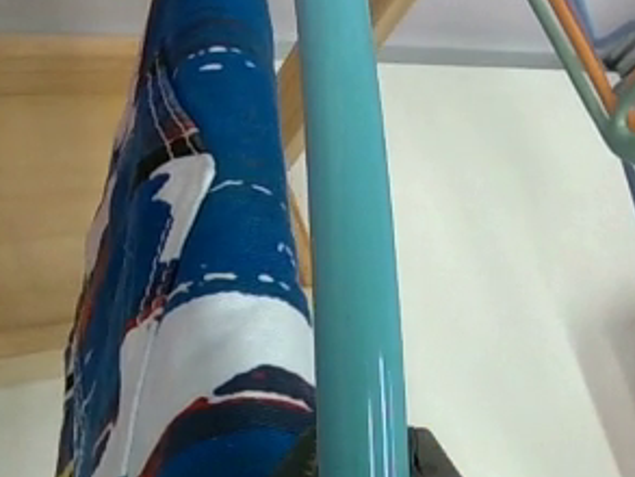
1. Are the camera and the spot at pixel (597, 163) separated by more than 56in? (Y/N)
N
2. Are the camera and the spot at pixel (501, 269) separated by more than 10in? (Y/N)
Y
3. Are the camera and the spot at pixel (376, 397) separated by more than 2in? (Y/N)
Y
4. Are the camera and the spot at pixel (529, 76) separated by more than 20in? (Y/N)
Y
5. Are the camera and the spot at pixel (94, 120) separated by more than 60in? (Y/N)
N
6. Are the camera and the spot at pixel (594, 198) separated by more than 48in? (Y/N)
N
7. is the spot at pixel (113, 471) closer than 9in to the camera
(Y/N)
Y
8. Any idea how far the spot at pixel (594, 198) is from the spot at pixel (529, 76)? Give it in inches.
6.1in
